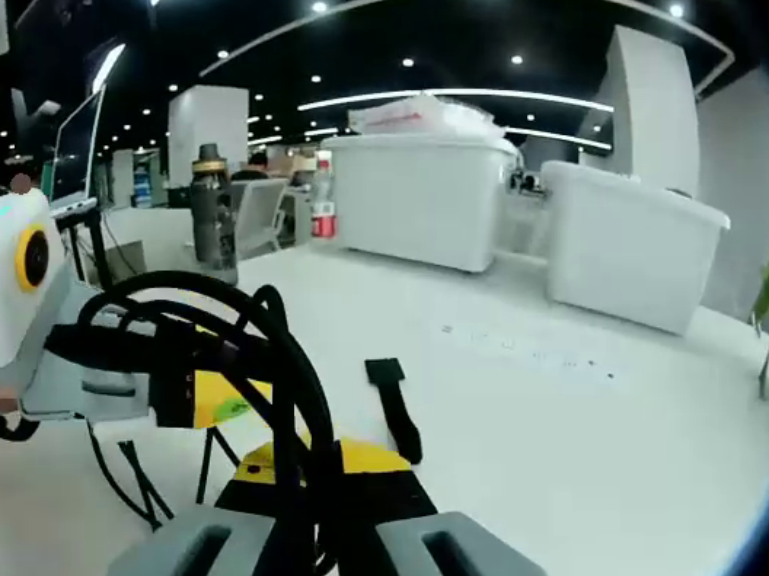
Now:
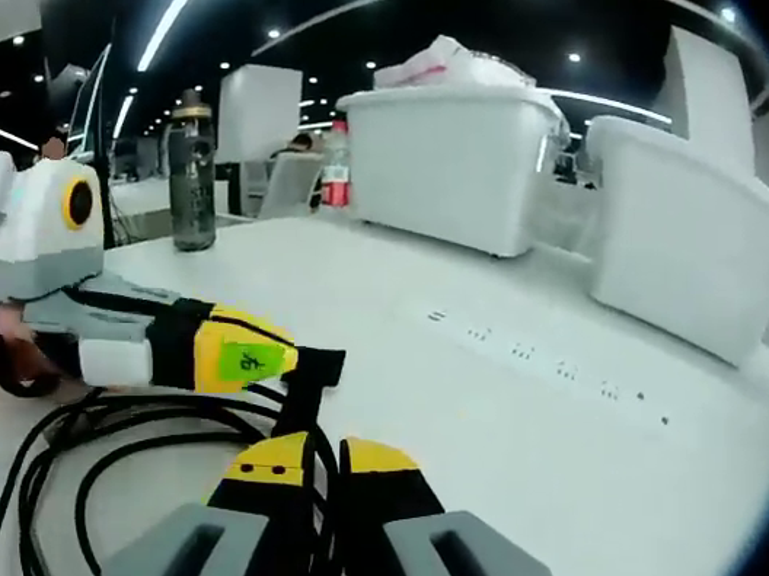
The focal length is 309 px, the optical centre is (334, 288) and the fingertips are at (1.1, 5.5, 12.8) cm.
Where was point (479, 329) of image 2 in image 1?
[461, 331]
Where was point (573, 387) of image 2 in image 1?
[543, 369]
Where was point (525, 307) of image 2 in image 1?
[495, 311]
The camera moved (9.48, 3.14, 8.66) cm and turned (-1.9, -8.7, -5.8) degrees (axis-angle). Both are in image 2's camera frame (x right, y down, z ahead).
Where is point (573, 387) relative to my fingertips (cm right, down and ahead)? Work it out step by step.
Match in image 1: (543, 369)
Lens distortion: too large to triangulate
Depth by eye ~ 15.9 cm
Right of the camera ~ 16.6 cm
Down from the camera ~ 6.9 cm
Offset = (right, down, depth) - fingertips = (16.6, 6.9, 15.9) - (1.1, 5.5, 12.8) = (15.5, 1.4, 3.1) cm
Would closing now pinch that exact spot? no
